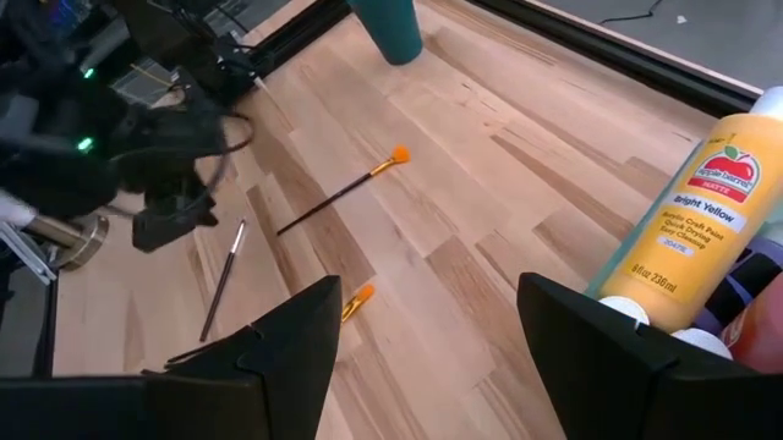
### If this photo were printed across a two-page spread, which page would the yellow bottle at (x=691, y=220) be on, left or right?
right

### Suppose a sheet of paper hides the photo's right half. Would most of the yellow bottle at (x=691, y=220) be hidden?
yes

